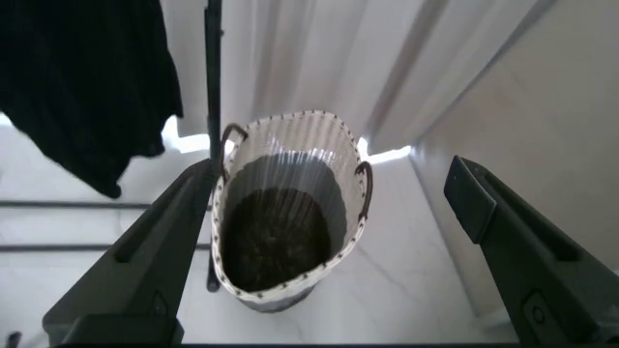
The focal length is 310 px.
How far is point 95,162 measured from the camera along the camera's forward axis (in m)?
0.598

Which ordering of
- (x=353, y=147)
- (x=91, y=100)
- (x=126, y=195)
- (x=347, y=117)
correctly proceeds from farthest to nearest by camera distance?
(x=347, y=117)
(x=126, y=195)
(x=353, y=147)
(x=91, y=100)

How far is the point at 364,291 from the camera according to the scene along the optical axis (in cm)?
104.9

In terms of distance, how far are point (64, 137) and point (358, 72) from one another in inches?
35.91

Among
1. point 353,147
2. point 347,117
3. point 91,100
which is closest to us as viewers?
point 91,100

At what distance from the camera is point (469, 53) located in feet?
3.786

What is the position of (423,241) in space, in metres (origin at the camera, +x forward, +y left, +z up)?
(1.219, -0.458, -0.265)

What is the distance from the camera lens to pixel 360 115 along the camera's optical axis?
1.319 meters

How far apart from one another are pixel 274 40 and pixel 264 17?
77 mm

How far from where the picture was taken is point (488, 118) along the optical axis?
1160 millimetres

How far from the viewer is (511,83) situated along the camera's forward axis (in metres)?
1.082

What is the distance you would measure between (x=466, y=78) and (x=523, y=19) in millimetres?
262

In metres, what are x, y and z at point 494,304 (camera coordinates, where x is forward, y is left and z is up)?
(1.039, -0.638, -0.442)

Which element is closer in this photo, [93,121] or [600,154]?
[93,121]

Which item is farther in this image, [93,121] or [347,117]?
[347,117]

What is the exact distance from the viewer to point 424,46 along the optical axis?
1.106 m

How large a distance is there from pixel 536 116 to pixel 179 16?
3.696 ft

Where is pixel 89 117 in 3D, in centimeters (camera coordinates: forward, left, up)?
(54.5, 38.6, 10.0)

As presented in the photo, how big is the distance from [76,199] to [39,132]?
605 millimetres

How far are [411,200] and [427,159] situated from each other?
25.3cm

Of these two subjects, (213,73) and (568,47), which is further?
(568,47)

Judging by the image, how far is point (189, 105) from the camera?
106.7 centimetres

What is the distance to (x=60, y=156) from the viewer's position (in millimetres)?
531
